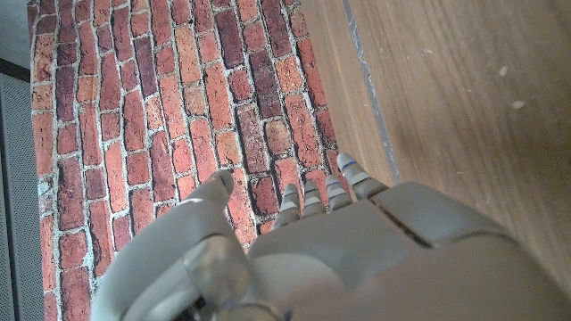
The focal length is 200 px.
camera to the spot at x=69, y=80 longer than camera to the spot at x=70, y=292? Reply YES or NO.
YES
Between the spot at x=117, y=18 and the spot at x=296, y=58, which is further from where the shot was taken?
Of the spot at x=296, y=58 and the spot at x=117, y=18, the one farther from the camera is the spot at x=117, y=18.
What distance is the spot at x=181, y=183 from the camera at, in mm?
From the lens, the spot at x=181, y=183 is about 539 millimeters away.
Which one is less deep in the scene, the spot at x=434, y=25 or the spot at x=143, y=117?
Of the spot at x=434, y=25 and the spot at x=143, y=117, the camera is closer to the spot at x=434, y=25.
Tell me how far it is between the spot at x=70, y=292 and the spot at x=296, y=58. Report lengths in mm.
The actual distance between the spot at x=70, y=292 and the spot at x=296, y=58 is close to 812 millimeters.
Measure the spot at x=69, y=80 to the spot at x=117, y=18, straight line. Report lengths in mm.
distance from the spot at x=69, y=80 to the spot at x=117, y=18 is roughly 238 millimeters
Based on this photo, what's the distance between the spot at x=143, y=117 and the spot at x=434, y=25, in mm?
Taking depth into account, the spot at x=143, y=117 and the spot at x=434, y=25 are 681 millimeters apart.
